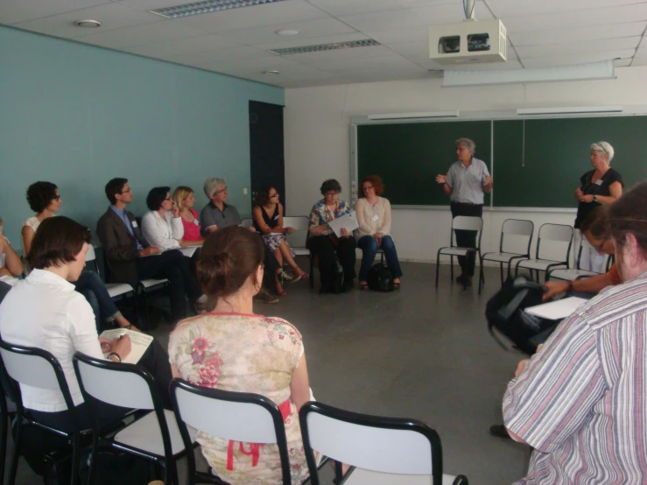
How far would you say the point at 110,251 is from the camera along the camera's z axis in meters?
4.68

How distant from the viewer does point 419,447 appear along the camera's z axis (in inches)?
53.9

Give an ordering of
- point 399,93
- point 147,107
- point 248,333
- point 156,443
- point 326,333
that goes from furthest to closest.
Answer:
point 399,93 → point 147,107 → point 326,333 → point 156,443 → point 248,333

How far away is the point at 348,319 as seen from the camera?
516 cm

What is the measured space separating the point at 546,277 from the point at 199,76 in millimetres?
4527

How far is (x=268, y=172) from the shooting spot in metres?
8.27

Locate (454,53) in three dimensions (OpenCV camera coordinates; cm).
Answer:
(96, -138, 401)

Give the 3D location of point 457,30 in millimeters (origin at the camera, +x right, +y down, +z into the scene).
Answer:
(960, -1522, 3936)

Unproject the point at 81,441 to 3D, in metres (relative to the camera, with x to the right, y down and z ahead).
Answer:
(-0.96, 0.79, 2.19)

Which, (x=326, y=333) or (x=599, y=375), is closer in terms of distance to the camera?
(x=599, y=375)

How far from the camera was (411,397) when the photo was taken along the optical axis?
3.41 meters

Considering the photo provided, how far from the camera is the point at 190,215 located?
5.84m

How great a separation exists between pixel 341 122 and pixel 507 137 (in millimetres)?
2411

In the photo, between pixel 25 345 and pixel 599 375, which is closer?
pixel 599 375

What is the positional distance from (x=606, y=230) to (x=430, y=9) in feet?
10.4

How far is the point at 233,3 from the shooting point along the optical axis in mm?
3961

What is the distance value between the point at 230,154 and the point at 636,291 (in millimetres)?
6539

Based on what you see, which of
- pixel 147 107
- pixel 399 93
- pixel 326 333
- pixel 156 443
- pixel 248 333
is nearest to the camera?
pixel 248 333

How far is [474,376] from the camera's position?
375cm

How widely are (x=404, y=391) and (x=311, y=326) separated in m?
1.58

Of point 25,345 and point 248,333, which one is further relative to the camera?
point 25,345

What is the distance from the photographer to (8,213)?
4477 millimetres

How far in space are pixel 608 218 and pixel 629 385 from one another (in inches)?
16.1
